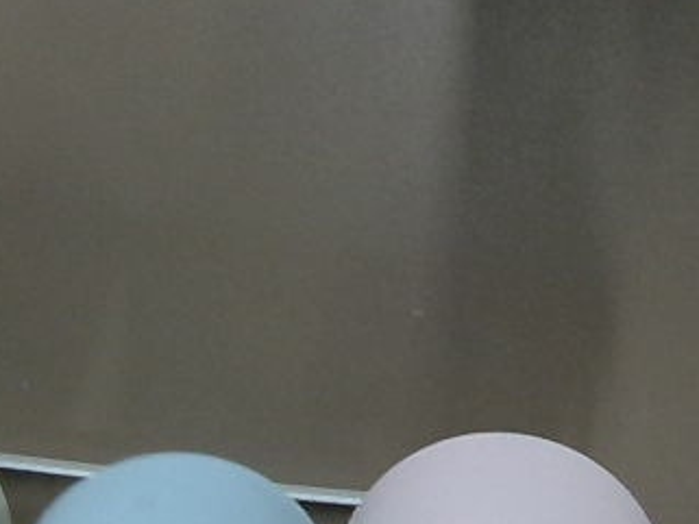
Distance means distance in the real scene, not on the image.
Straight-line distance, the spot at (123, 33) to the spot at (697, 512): 23.8 cm.
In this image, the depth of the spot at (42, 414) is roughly 32.9 cm.
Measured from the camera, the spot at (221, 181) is 32.7 cm away.
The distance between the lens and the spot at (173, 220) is 32.8 cm.
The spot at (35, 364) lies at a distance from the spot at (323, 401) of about 9.4 cm.
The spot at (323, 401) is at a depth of 32.0 cm.
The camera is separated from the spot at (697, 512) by 30.5 cm.
